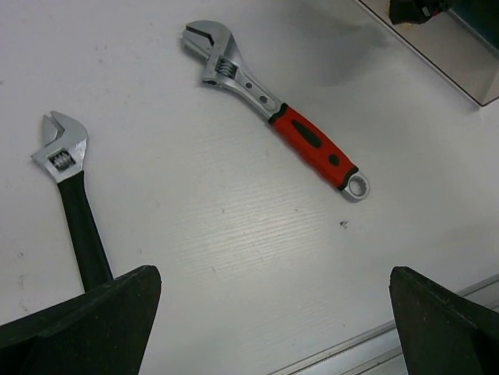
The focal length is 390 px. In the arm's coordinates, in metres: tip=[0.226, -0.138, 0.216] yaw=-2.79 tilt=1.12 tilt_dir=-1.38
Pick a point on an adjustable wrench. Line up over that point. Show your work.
Adjustable wrench: pixel (208, 39)
Spot straight below the gripper: (208, 297)
Gap right in the picture ~ -0.013 m
Gap up in the picture ~ 0.255 m
Picture right, in the arm's axes = (cos(yaw), sin(yaw)) = (cos(-2.79), sin(-2.79)) = (-0.939, -0.344)
Picture up, in the arm's axes = (-sin(yaw), cos(yaw)) = (0.344, -0.939)
Move = gap right * picture right + gap up * picture up = -0.013 * (-0.939, -0.344) + 0.255 * (0.344, -0.939) = (0.100, -0.235) m
New position = tip + move = (0.226, -0.138) + (0.100, -0.235) = (0.326, -0.373) m
Distance to move = sqrt(0.100**2 + (-0.235)**2) = 0.255 m
Lined up already (within 0.02 m)? 0.255 >= 0.02, so no
